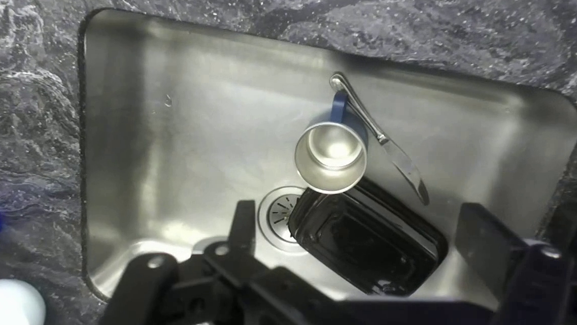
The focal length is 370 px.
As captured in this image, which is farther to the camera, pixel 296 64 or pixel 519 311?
pixel 296 64

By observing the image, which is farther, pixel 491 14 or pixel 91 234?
pixel 91 234

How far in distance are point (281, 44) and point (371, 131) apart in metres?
0.170

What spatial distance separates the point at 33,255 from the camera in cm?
57.0

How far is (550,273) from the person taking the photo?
0.098 m

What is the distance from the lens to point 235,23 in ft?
1.243

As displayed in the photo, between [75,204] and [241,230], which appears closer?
[241,230]

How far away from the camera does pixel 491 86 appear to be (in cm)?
47.1

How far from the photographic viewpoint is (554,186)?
38.1 centimetres

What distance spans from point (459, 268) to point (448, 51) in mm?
341

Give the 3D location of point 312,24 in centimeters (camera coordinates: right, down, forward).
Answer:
(2.4, -13.5, 36.6)

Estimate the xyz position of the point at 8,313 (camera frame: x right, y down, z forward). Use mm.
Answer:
(-418, 225, 553)

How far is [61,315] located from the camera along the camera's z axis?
591 millimetres

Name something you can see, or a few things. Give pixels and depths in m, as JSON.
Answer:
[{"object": "knife", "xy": [402, 163], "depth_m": 0.523}, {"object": "black container", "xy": [366, 239], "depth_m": 0.519}, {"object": "sink", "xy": [209, 106], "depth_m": 0.561}, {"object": "blue mug", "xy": [355, 123], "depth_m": 0.481}]

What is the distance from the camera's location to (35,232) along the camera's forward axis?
554 mm

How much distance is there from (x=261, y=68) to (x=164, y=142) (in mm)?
201

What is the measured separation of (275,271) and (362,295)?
54.2 cm

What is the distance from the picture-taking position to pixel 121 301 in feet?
0.298
